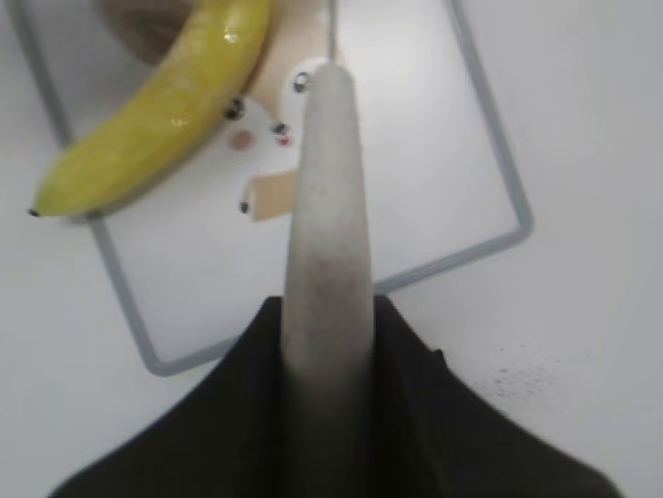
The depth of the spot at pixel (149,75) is 268 millimetres.
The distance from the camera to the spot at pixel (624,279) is 268 millimetres.
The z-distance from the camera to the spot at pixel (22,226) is 284 millimetres.
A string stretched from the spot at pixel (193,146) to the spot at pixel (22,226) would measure 108 millimetres.
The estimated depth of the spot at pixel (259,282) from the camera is 274 millimetres.
